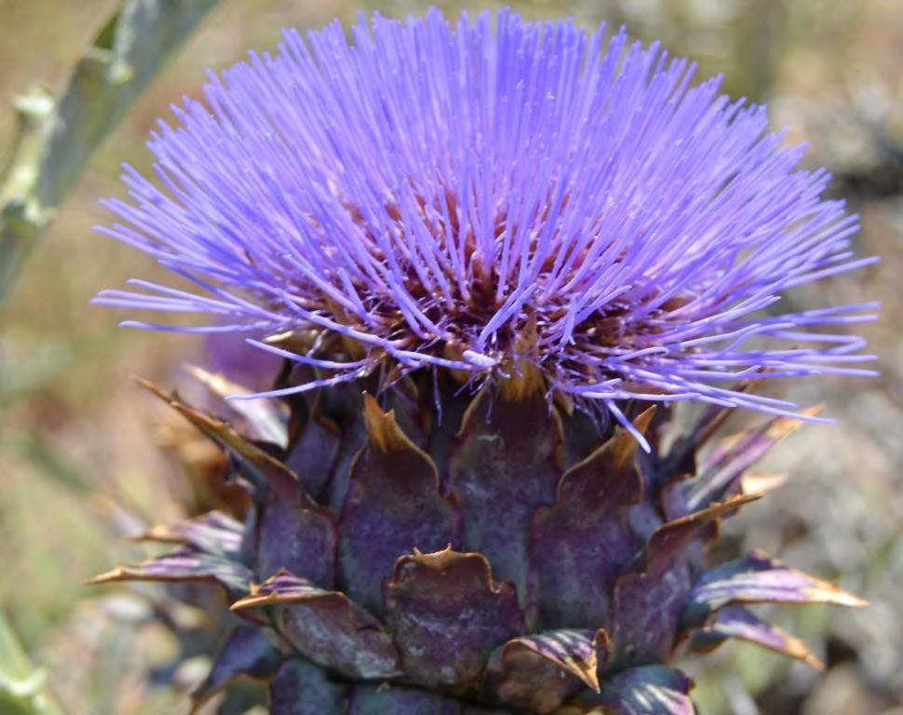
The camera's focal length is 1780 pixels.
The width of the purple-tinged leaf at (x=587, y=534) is 0.4 inches.
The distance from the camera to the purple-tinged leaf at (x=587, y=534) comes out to 6.5 inches.
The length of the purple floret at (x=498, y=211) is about 2.8 inches.
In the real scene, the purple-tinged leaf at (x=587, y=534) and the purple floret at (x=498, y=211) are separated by 1.2 inches, point to point.
